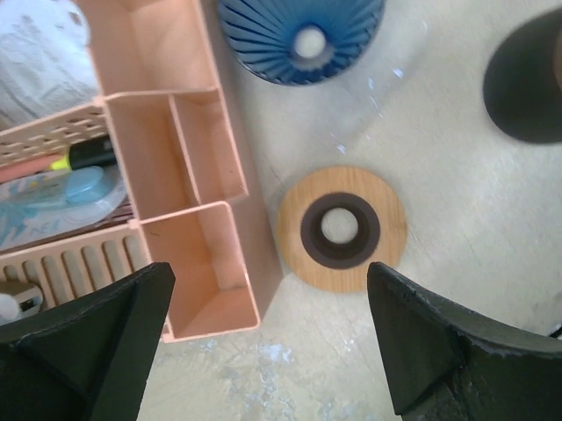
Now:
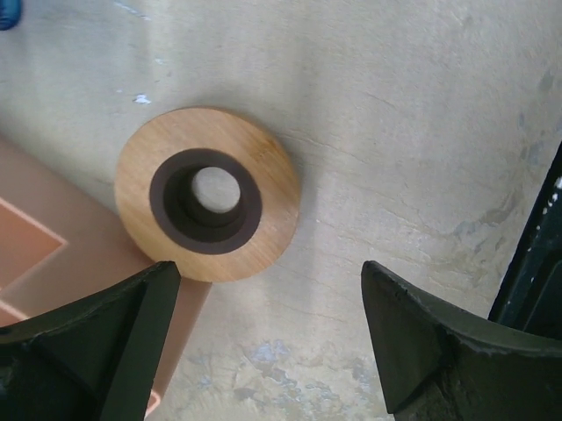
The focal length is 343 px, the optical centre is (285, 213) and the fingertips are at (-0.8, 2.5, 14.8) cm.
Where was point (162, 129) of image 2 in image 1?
[352, 176]
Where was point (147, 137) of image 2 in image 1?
[340, 173]
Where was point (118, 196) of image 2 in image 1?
[292, 190]
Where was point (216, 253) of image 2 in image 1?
[318, 262]
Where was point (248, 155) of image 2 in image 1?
[387, 222]
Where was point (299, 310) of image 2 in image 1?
[323, 337]
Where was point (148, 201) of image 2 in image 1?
[308, 206]
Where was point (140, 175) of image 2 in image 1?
[316, 190]
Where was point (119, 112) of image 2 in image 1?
[321, 144]
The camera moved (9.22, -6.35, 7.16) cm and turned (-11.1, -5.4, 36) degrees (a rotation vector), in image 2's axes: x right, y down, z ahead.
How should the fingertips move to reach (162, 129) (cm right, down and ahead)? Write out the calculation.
Match in image 1: (352, 176)
Lens distortion: small
Without the rotation = (352, 176) rotated by (11.1, 5.4, -36) degrees = (330, 64)
Disparity in x = 330 - 162 = 168 px
Pixels from centre = 330 - 285 = 45 px
Depth = (focal length * move right - pixels from centre * move ahead) / disparity = (343 * 9.22 - 45 * 7.16) / 168 = (3162.46 - 322.2) / 168 = 2840.26 / 168 = 16.9 cm
Right of the camera = (x - centre x) * depth / focal length = (162 - 285) * 16.9 / 343 = -6.1 cm
Down from the camera = (y - centre y) * depth / focal length = (129 - 213) * 16.9 / 343 = -4.1 cm
From the fingertips = (right, down, depth) - fingertips = (-6.1, -4.1, 16.9) - (-0.8, 2.5, 14.8) = (-5.3, -6.6, 2.1) cm
Between the fingers? no
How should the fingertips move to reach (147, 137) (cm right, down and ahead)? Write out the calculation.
Match in image 1: (340, 173)
Lens distortion: small
Without the rotation = (340, 173) rotated by (11.1, 5.4, -36) degrees = (318, 69)
Disparity in x = 318 - 147 = 171 px
Pixels from centre = 318 - 285 = 33 px
Depth = (focal length * move right - pixels from centre * move ahead) / disparity = (343 * 9.22 - 33 * 7.16) / 171 = (3162.46 - 236.28) / 171 = 2926.18 / 171 = 17.1 cm
Right of the camera = (x - centre x) * depth / focal length = (147 - 285) * 17.1 / 343 = -6.9 cm
Down from the camera = (y - centre y) * depth / focal length = (137 - 213) * 17.1 / 343 = -3.8 cm
From the fingertips = (right, down, depth) - fingertips = (-6.9, -3.8, 17.1) - (-0.8, 2.5, 14.8) = (-6.1, -6.3, 2.3) cm
Between the fingers? no
